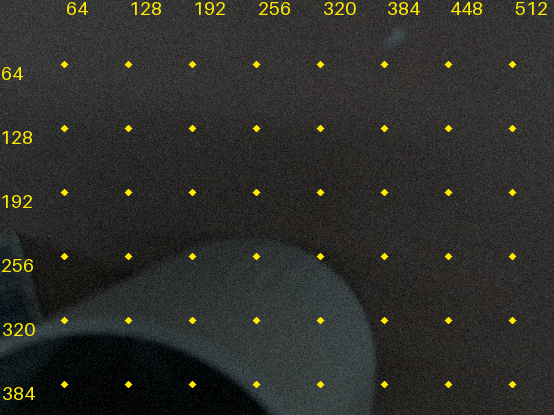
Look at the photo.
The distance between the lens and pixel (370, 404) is 205 millimetres.
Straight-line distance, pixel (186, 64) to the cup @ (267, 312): 90 millimetres.
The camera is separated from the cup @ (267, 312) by 162 millimetres.
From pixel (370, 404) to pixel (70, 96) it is 127 millimetres.
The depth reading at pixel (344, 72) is 209 millimetres.
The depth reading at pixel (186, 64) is 219 millimetres.
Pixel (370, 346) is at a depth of 213 millimetres.
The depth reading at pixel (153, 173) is 227 millimetres.
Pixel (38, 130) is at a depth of 233 millimetres.
